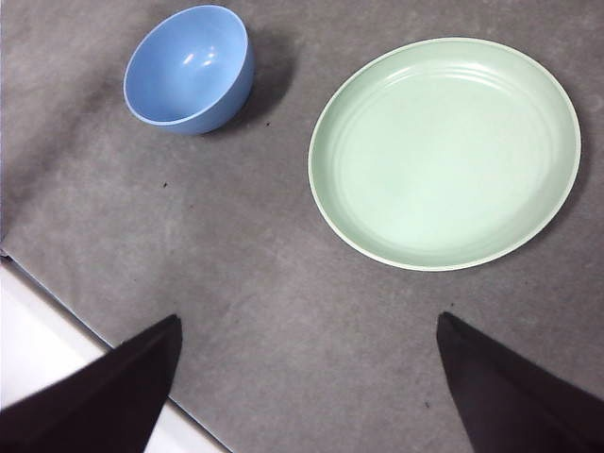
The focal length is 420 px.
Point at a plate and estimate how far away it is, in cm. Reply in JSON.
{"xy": [444, 152], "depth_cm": 34.8}
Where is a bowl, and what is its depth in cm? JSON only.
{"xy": [190, 69], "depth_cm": 46.2}
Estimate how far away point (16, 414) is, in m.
0.073
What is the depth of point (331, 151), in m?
0.372
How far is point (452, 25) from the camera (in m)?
0.392
